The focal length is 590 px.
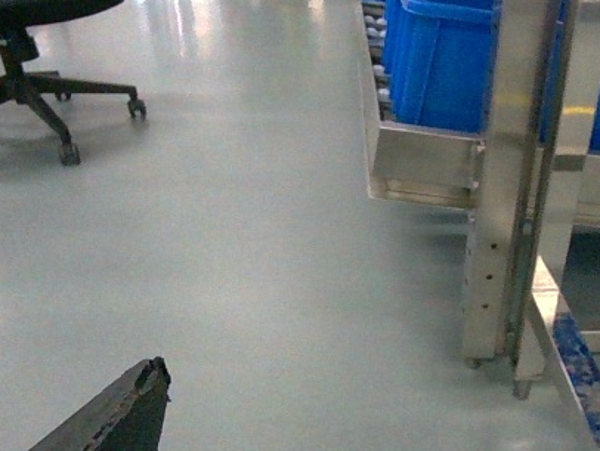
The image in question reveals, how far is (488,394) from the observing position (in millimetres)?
858

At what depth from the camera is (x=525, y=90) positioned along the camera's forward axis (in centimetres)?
68.3

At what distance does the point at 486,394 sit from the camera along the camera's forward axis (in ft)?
2.815

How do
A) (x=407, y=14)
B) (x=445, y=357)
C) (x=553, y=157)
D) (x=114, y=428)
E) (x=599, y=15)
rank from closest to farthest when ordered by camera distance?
1. (x=114, y=428)
2. (x=599, y=15)
3. (x=553, y=157)
4. (x=407, y=14)
5. (x=445, y=357)

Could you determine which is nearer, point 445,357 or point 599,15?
point 599,15

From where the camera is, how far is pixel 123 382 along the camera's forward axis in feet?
0.307

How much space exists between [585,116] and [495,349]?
0.418 meters

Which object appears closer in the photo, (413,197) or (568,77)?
(568,77)

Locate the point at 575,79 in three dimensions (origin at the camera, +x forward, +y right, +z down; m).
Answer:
(0.603, 0.290, -0.154)

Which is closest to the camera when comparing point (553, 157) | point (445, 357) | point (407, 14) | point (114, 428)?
point (114, 428)

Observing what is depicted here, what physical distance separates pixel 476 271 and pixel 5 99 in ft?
5.035

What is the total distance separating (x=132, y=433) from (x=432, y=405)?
2.692ft

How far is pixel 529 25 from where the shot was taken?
0.643 metres

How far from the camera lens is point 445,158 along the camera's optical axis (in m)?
0.783

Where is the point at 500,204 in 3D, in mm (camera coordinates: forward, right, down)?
(753, 261, -27)

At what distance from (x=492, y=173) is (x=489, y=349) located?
308 millimetres

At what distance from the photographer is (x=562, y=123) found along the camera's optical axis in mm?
628

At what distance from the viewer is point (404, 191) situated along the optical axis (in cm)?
83.1

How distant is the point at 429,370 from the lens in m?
0.912

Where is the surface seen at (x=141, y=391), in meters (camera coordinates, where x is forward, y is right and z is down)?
(0.094, -0.025, 0.026)

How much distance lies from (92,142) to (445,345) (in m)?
1.284

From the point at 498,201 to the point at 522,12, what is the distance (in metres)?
0.235

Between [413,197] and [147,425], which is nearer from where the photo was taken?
[147,425]
